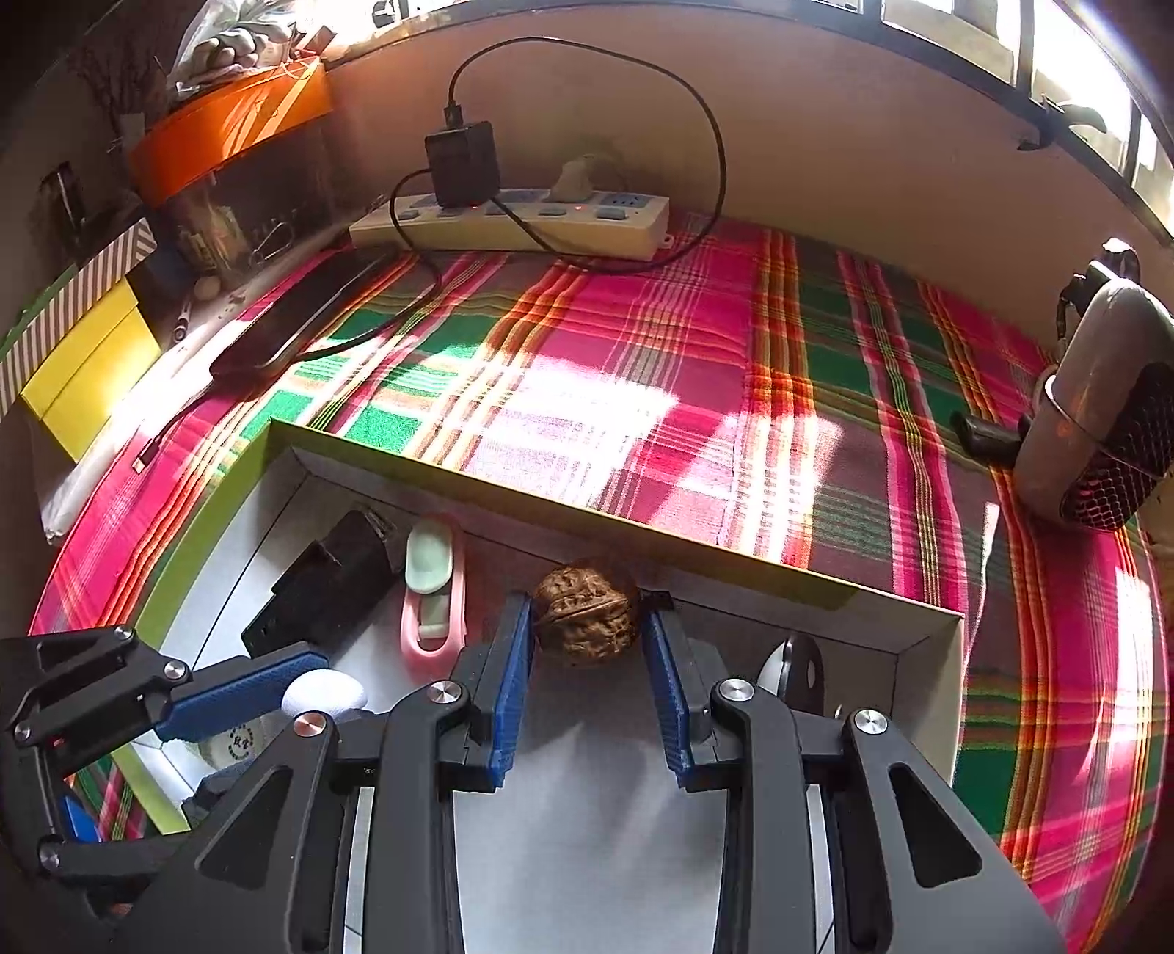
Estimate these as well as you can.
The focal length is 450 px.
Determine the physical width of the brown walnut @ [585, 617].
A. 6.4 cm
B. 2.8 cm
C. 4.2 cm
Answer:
B
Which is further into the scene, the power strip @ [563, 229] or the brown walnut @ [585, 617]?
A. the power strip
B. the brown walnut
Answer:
A
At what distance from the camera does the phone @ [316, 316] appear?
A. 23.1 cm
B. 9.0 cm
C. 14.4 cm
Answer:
A
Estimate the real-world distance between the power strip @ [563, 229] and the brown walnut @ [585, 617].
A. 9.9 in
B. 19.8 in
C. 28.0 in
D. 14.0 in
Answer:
A
